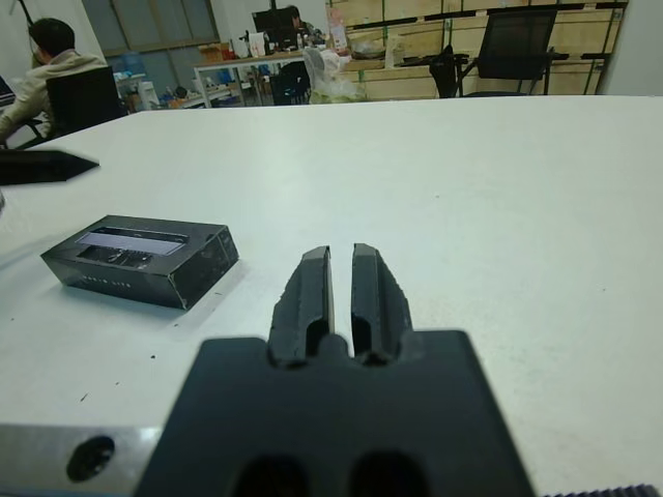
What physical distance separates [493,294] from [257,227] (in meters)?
0.18

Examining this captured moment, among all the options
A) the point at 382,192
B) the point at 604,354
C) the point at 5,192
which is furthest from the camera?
the point at 5,192

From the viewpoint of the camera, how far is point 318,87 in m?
2.45

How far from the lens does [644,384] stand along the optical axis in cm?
11.6

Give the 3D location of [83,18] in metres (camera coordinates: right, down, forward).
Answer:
(-2.808, -2.689, 3.169)

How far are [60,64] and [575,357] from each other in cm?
255.5

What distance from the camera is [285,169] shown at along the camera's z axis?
1.167ft

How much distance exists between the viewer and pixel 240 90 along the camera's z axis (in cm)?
447.5

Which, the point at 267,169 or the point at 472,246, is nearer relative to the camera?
the point at 472,246

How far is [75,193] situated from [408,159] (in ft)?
1.32

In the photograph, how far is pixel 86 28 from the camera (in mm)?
3221

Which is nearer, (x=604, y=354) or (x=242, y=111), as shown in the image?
(x=604, y=354)

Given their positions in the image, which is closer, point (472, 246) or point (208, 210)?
point (472, 246)

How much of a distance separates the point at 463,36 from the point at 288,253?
2.80m

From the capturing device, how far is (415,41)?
254.7 centimetres

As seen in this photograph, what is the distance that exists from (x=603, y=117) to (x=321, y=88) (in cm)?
243.8

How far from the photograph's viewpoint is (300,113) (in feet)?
1.97

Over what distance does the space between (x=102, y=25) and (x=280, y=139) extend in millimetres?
4895

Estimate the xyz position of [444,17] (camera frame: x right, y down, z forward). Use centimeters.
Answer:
(77.8, -188.9, 230.6)

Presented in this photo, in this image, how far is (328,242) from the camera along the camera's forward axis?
8.68 inches

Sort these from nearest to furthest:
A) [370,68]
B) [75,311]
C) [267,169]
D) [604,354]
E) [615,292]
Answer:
[604,354] → [615,292] → [75,311] → [267,169] → [370,68]

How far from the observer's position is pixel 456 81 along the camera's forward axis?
6.785ft

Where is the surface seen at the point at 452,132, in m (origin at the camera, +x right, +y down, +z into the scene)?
(0.142, -0.173, 0.398)
